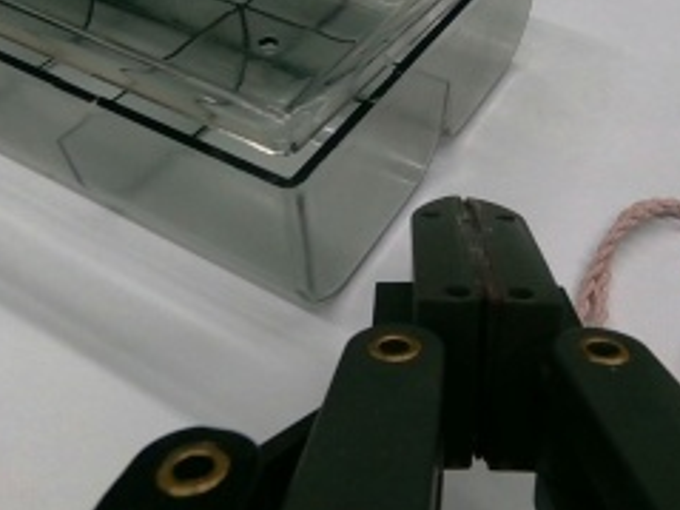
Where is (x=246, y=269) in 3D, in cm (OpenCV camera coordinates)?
(-2.0, 0.3, 13.6)

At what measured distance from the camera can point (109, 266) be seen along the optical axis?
14.4 cm

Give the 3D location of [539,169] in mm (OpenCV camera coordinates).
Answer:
(53, -23, 159)

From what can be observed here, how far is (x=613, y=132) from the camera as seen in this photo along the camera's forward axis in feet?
0.55

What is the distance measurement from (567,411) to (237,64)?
0.15 meters

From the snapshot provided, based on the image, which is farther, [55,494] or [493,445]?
[55,494]

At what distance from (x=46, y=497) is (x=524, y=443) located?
0.08 metres

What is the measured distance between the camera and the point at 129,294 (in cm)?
13.9

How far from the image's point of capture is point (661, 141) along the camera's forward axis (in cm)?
16.4

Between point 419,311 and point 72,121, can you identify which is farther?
point 72,121

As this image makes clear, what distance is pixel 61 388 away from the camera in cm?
12.6

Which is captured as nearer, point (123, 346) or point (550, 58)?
point (123, 346)

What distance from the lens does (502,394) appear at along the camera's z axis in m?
0.08

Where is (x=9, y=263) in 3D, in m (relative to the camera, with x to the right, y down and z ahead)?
(-0.072, 0.002, 0.146)

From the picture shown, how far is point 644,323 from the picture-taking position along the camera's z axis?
0.420ft

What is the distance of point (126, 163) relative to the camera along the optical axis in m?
0.12

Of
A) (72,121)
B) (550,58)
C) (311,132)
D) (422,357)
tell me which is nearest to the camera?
(422,357)

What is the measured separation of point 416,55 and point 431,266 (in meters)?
0.05

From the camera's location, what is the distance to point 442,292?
0.256ft

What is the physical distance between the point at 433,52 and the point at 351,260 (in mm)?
48

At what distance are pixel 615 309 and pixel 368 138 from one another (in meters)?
0.07

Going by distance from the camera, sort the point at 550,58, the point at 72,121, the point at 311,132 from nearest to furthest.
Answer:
the point at 311,132, the point at 72,121, the point at 550,58

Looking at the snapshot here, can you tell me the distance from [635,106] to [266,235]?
12.3 cm
